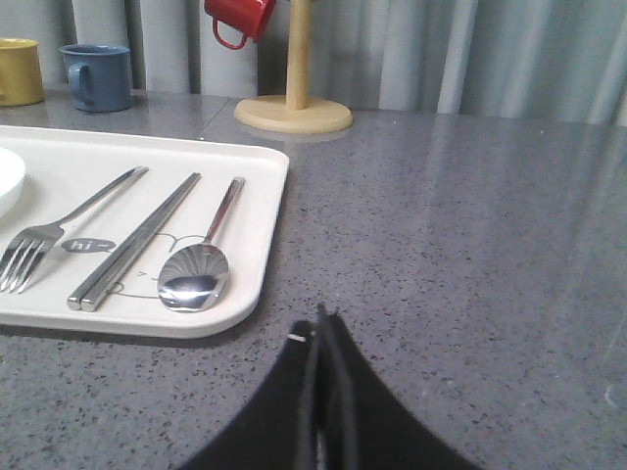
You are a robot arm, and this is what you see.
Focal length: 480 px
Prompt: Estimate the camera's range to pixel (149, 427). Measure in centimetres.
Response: roughly 18.8 centimetres

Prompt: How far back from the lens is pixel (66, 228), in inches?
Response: roughly 12.5 inches

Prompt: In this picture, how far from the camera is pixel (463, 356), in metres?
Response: roughly 0.233 metres

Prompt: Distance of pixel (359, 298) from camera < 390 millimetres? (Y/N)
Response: Y

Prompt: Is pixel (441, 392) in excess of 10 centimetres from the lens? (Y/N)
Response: Y

